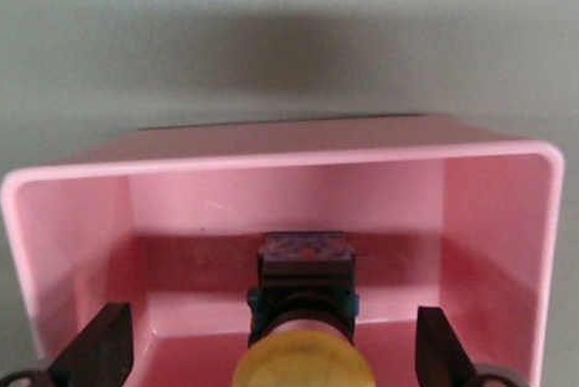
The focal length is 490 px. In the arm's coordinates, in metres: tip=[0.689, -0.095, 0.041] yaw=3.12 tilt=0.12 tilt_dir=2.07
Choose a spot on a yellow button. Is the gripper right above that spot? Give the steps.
Yellow button: pixel (304, 372)
Spot straight below the gripper: (278, 318)
Error right in the picture: about 0.007 m
Error up in the picture: about 0.010 m, after correcting for the viewing angle (in raw pixels, the point is below the landing spot)
Picture right, in the arm's axes = (cos(yaw), sin(yaw)) = (cos(3.12), sin(3.12)) = (-1.000, 0.022)
Picture up, in the arm's axes = (-sin(yaw), cos(yaw)) = (-0.022, -1.000)
Move = error right * picture right + error up * picture up = 0.007 * (-1.000, 0.022) + 0.010 * (-0.022, -1.000) = (-0.007, -0.010) m
Target = tip + move = (0.689, -0.095) + (-0.007, -0.010) = (0.682, -0.105) m
Distance to move = sqrt((-0.007)^2 + (-0.010)^2) = 0.012 m
Lined up (within 0.02 m)? 0.012 < 0.02, so yes
